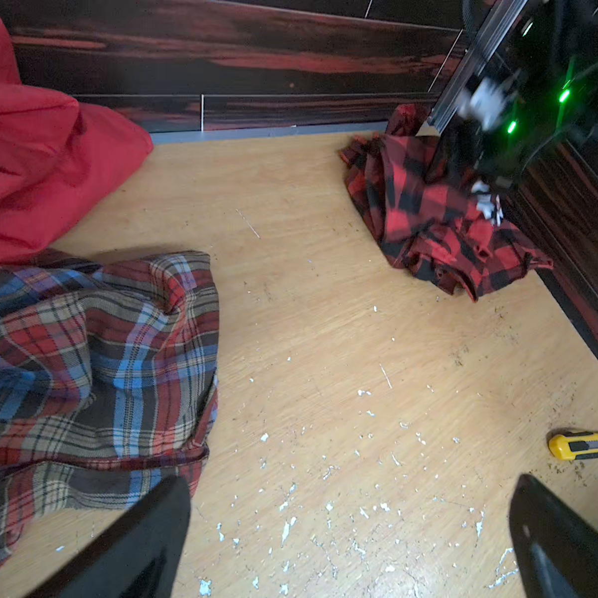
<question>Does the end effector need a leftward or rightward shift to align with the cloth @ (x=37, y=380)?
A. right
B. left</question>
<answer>B</answer>
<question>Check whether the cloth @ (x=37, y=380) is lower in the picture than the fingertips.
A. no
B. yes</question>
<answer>A</answer>
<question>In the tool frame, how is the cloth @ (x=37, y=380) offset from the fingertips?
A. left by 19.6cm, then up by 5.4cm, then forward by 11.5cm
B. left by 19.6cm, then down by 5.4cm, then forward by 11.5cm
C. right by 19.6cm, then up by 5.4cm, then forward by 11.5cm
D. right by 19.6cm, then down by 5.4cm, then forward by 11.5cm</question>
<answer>B</answer>
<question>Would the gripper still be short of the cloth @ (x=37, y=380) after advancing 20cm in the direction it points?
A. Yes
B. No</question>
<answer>B</answer>
